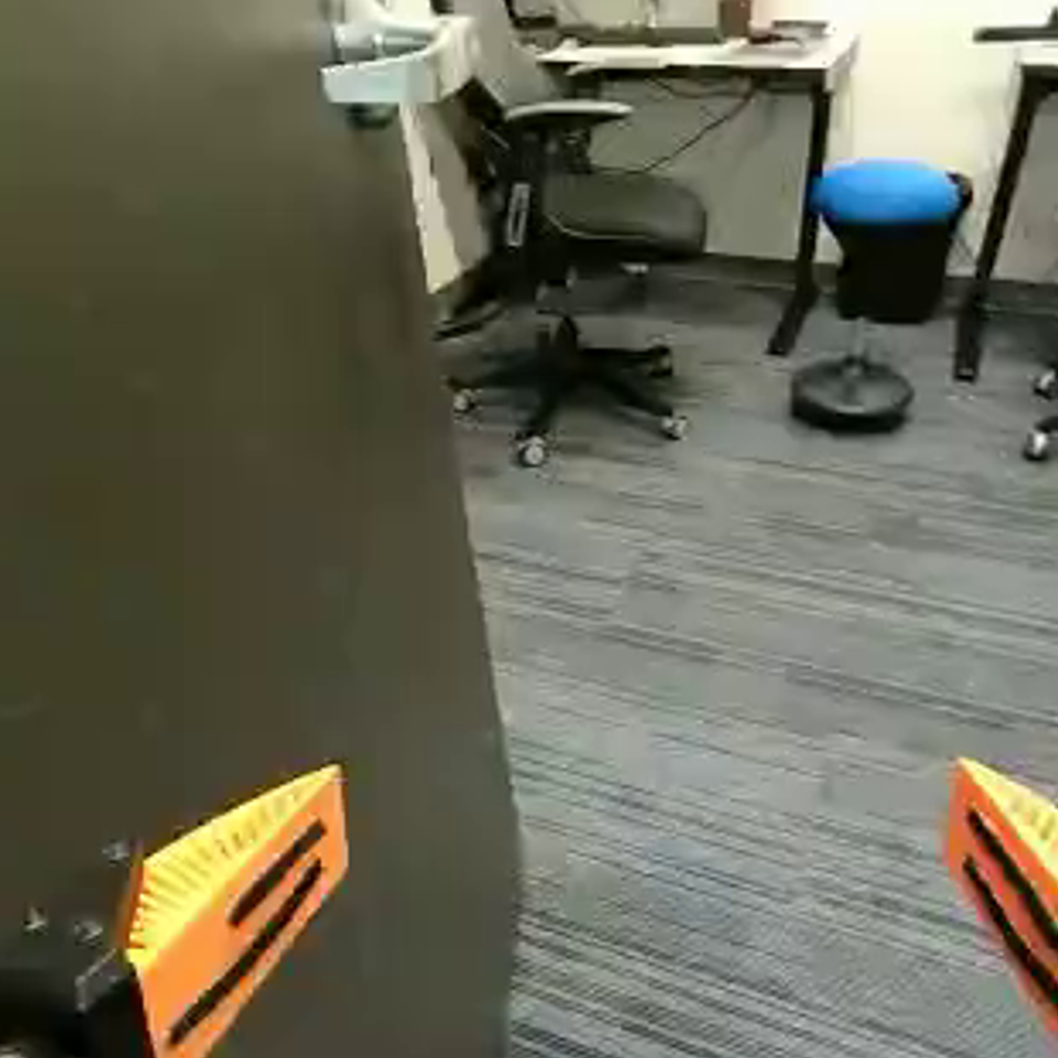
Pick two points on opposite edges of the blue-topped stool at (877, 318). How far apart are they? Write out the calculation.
Actual size ≈ 61.5 cm
Edges: (865, 432), (894, 161)
Apparent size = √((894 - 865)² + (432 - 161)²) = 273 px
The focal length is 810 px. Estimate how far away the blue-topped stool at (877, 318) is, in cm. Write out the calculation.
Depth = focal length · actual size / apparent size = 810 · 61.5 / 273 = 182.5 cm
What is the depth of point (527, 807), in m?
1.262
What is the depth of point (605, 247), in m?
1.758
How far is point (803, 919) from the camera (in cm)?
111.3
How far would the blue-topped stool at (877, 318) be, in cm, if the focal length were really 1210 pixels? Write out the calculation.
Depth = focal length · actual size / apparent size = 1210 · 61.5 / 273 = 272.6 cm
